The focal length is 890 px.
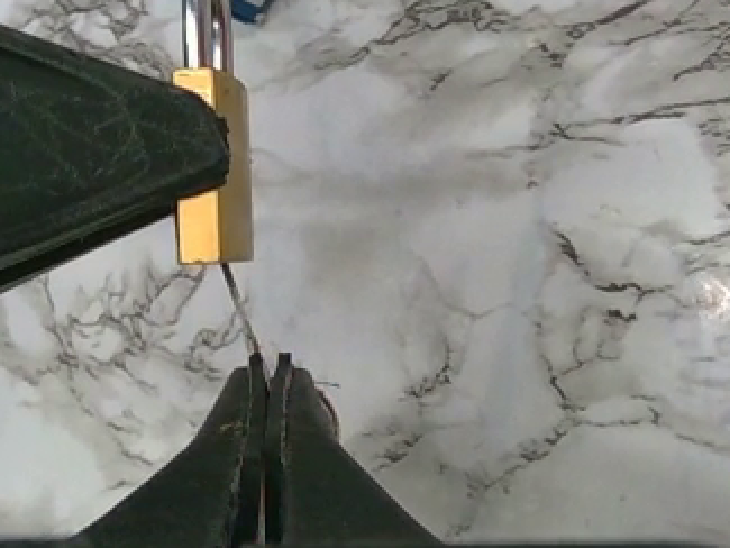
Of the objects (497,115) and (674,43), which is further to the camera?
(497,115)

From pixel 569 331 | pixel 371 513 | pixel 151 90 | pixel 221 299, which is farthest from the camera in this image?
pixel 221 299

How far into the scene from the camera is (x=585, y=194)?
8.58 inches

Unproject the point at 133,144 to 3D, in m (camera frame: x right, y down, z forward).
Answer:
(-0.035, -0.019, 0.131)

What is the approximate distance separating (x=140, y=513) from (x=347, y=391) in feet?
0.549

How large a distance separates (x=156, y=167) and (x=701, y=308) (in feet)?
0.415

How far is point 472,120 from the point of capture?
0.241 m

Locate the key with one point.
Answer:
(243, 320)

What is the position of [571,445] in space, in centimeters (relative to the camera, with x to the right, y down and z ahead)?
(4.8, 4.1, 21.1)

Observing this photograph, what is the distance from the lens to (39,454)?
0.342m

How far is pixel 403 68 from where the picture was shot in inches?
10.16

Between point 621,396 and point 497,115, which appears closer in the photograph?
point 621,396

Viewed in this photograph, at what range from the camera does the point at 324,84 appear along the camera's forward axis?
276 millimetres

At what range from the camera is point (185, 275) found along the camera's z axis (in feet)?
0.996

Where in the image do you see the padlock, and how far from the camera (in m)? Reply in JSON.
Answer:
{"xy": [214, 196], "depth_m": 0.137}

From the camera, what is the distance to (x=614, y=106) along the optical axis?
0.711ft

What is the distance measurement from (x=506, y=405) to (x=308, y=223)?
0.285ft

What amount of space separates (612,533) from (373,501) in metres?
0.129

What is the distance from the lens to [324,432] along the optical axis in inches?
4.51
